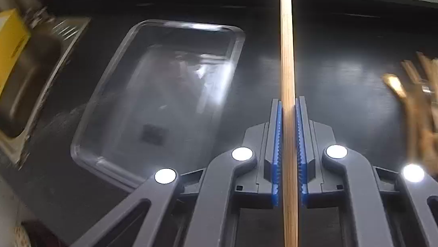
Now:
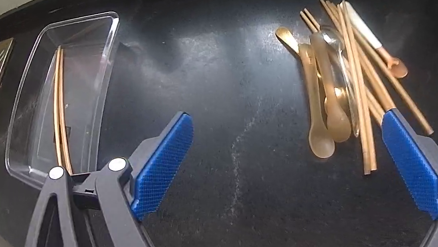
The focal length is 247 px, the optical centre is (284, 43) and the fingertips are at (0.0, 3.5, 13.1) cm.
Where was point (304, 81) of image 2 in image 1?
[406, 123]
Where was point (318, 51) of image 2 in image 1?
[418, 100]
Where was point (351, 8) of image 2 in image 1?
out of view
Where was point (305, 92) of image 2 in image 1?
[406, 133]
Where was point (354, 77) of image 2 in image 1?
out of view
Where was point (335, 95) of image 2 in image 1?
[429, 138]
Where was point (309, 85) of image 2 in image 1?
[411, 128]
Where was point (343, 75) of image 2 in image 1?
[436, 122]
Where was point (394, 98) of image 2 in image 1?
out of view
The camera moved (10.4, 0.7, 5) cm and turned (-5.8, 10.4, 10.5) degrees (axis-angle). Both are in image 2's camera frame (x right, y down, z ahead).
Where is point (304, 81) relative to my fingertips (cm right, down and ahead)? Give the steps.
Match in image 1: (406, 123)
Lens distortion: too large to triangulate
Estimated depth ≈ 30.2 cm
Right of the camera = (x − centre x) × depth / focal length = (304 − 284) × 30.2 / 247 = 2.4 cm
Down from the camera = (y − centre y) × depth / focal length = (81 − 43) × 30.2 / 247 = 4.6 cm
Offset = (right, down, depth) − fingertips = (2.4, 4.6, 30.2) − (0.0, 3.5, 13.1) = (2.4, 1.1, 17.1) cm
Would closing now pinch that exact spot? no
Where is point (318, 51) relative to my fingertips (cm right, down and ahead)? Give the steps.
Match in image 1: (418, 100)
Lens distortion: too large to triangulate
Estimated depth ≈ 30.8 cm
Right of the camera = (x − centre x) × depth / focal length = (318 − 284) × 30.8 / 247 = 4.2 cm
Down from the camera = (y − centre y) × depth / focal length = (51 − 43) × 30.8 / 247 = 1.0 cm
Offset = (right, down, depth) − fingertips = (4.2, 1.0, 30.8) − (0.0, 3.5, 13.1) = (4.2, -2.5, 17.7) cm
Would closing now pinch that exact spot? no
